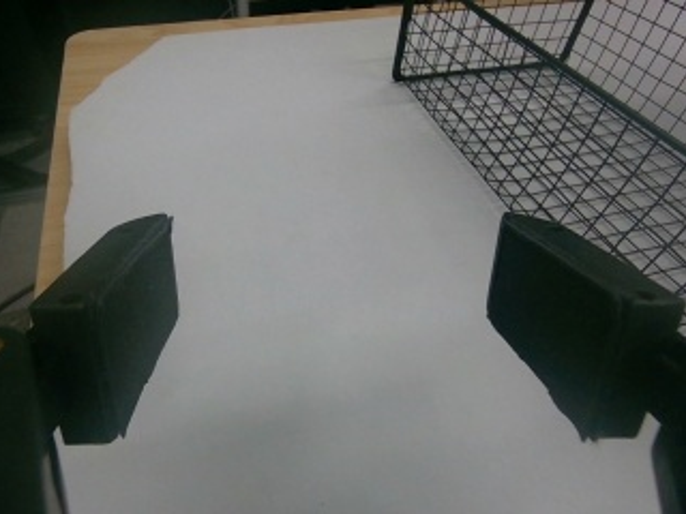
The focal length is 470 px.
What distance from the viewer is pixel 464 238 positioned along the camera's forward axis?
23.6cm

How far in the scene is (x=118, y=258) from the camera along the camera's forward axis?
0.263 ft

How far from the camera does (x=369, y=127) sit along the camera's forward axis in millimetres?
299

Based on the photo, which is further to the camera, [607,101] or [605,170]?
[605,170]

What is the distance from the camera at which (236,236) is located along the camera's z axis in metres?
0.222

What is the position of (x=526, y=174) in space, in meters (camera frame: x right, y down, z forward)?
(0.105, -0.047, 0.276)

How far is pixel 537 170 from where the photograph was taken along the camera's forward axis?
0.276 metres

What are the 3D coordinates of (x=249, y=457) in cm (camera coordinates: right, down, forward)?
(-3.1, 6.7, 15.3)

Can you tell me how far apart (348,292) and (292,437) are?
0.226ft

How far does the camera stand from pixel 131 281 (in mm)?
79

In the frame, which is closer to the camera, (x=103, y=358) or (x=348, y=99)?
(x=103, y=358)

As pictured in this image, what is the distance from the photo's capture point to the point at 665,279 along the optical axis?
0.747 ft

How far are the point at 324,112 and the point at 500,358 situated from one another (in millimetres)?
194

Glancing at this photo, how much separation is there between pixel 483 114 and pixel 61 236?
0.268 m

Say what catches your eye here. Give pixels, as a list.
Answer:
- wire basket [603,140]

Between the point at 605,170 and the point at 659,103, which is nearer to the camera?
the point at 605,170

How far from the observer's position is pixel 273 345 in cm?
18.3

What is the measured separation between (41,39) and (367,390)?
1499 millimetres
